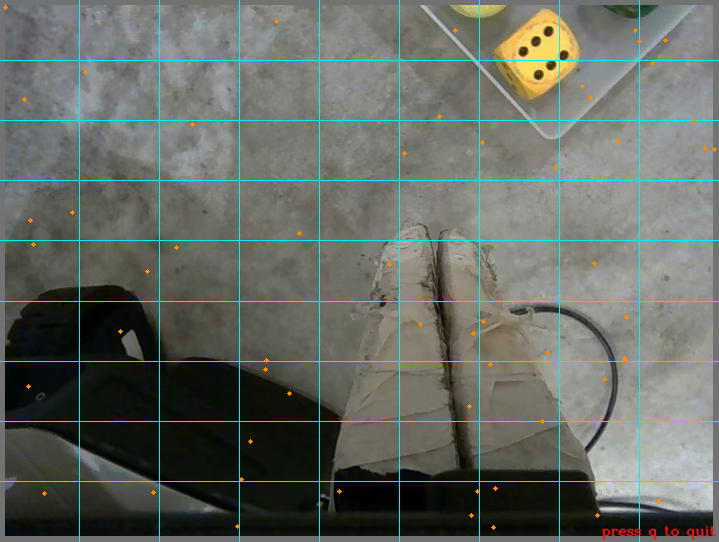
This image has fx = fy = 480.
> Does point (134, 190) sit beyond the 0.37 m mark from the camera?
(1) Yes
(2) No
(1)
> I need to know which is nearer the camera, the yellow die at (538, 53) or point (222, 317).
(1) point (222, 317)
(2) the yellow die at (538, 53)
(2)
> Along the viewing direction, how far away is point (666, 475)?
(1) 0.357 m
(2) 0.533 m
(2)
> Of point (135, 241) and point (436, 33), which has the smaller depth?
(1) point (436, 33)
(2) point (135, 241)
(1)
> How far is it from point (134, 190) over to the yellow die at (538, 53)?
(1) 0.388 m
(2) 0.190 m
(1)
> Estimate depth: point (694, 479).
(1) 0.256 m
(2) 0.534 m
(2)
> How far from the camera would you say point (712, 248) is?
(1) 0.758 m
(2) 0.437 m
(2)
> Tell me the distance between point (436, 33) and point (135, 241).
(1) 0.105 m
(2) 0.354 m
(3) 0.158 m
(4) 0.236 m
(2)
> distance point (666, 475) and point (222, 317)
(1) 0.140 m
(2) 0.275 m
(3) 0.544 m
(3)
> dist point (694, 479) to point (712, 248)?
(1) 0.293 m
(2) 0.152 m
(1)
